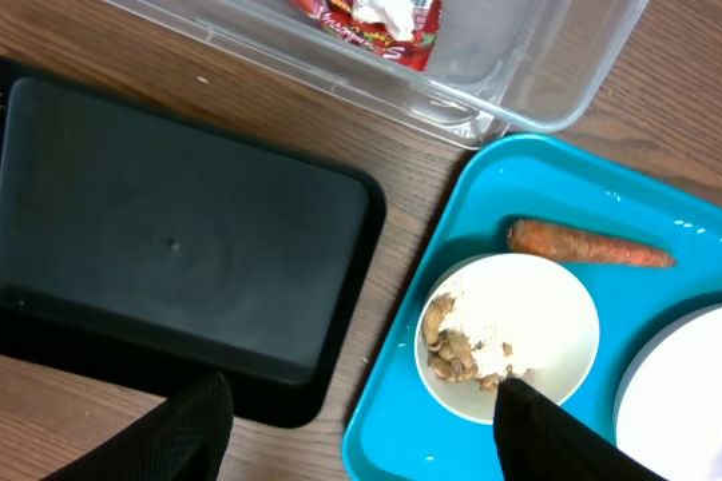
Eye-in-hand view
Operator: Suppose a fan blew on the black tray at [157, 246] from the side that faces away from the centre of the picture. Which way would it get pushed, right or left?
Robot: Right.
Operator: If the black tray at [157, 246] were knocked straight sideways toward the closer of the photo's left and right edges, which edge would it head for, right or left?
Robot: Left.
